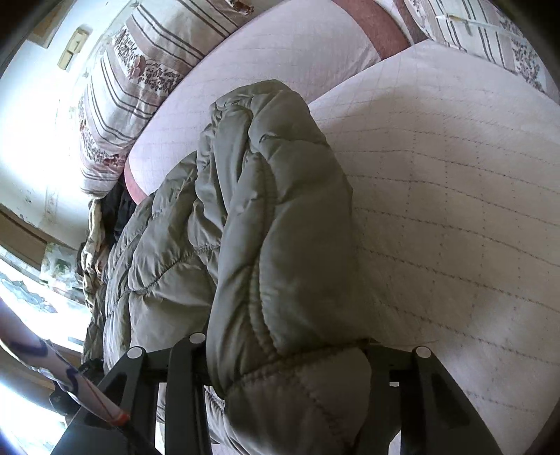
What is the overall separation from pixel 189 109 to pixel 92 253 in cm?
68.4

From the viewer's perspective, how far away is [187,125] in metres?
0.39

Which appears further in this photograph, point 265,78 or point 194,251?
point 265,78

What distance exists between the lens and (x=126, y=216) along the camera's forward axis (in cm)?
61.6

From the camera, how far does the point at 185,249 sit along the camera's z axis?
182 millimetres

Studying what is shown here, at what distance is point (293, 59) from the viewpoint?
0.31 m

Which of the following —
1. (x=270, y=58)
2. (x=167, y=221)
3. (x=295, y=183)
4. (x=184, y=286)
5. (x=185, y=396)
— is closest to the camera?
(x=185, y=396)

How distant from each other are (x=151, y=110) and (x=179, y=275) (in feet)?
1.57

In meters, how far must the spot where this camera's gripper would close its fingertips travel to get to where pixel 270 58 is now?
0.44

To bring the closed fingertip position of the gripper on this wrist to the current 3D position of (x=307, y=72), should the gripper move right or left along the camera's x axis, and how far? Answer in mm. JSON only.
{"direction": "right", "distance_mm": 61}

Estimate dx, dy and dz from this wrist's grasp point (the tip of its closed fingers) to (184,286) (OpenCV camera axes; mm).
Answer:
(-80, 3, 42)

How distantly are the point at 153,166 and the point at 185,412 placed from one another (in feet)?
1.79

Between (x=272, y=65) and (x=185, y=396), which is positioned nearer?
(x=185, y=396)

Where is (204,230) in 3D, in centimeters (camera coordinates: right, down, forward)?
(-6.0, -0.9, 17.4)

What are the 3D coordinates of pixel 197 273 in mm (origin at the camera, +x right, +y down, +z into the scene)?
(-66, 27, 171)

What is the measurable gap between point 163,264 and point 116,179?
0.61 meters

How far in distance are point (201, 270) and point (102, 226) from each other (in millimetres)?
814

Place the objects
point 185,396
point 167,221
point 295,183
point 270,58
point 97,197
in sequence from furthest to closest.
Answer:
point 97,197, point 270,58, point 167,221, point 295,183, point 185,396

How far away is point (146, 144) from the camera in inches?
16.99

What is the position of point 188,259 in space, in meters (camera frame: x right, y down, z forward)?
(-0.077, 0.016, 0.178)

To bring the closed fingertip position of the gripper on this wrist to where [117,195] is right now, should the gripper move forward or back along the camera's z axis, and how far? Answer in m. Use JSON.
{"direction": "forward", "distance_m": 0.480}

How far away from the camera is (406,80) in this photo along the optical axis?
22.0 centimetres

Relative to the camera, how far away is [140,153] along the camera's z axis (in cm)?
44.5

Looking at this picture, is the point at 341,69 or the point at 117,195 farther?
the point at 117,195

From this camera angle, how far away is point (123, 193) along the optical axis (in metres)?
0.60

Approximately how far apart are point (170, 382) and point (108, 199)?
84.2cm

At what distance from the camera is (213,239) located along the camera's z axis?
0.551 feet
